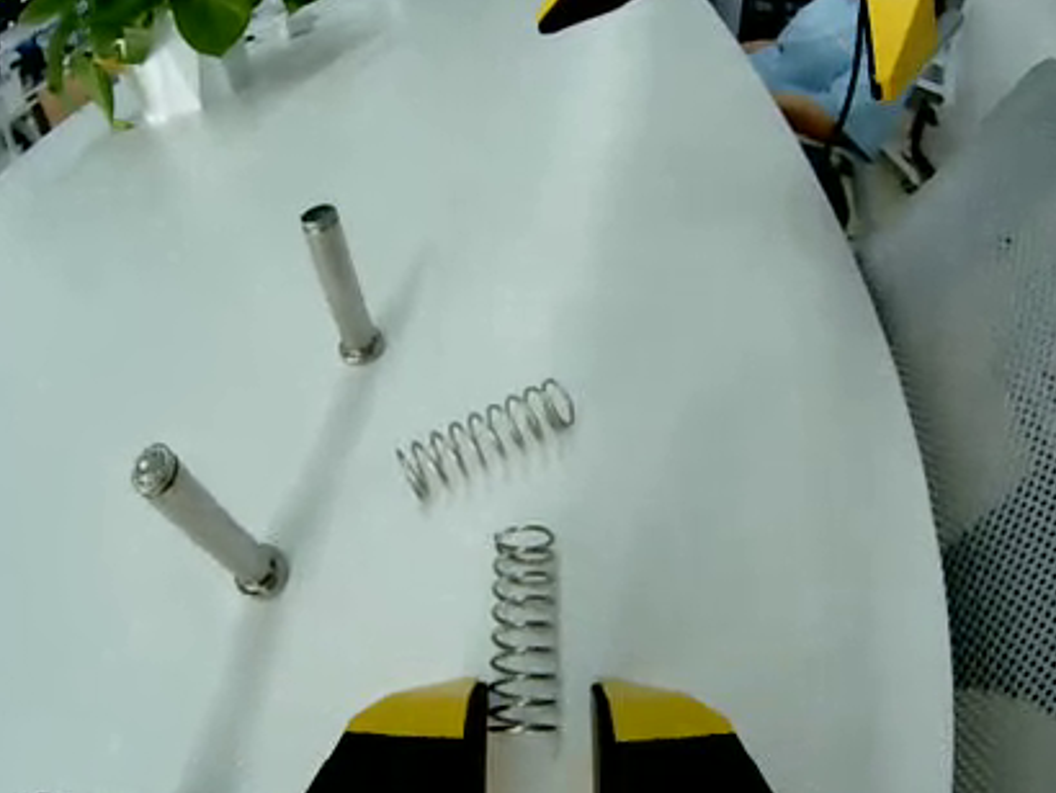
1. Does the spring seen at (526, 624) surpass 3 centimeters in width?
No.
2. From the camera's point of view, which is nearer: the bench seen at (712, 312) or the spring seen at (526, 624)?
The spring.
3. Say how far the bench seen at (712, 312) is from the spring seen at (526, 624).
13.7 centimeters.
